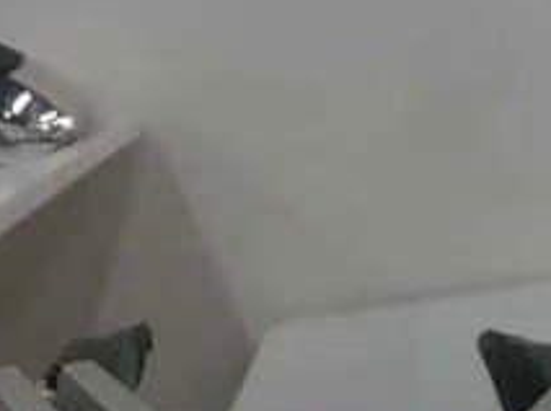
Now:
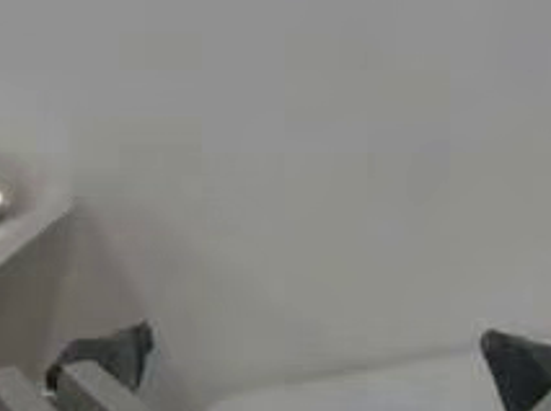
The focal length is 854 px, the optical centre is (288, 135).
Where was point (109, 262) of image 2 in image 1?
[174, 188]
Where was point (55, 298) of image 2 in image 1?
[122, 222]
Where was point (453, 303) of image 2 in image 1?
[505, 239]
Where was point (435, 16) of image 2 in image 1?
out of view
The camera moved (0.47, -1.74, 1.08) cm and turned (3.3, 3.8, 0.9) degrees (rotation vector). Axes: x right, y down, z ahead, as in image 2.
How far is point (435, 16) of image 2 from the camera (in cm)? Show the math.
In image 1: out of view, so can't triangulate
Depth by eye ≈ 66.6 cm
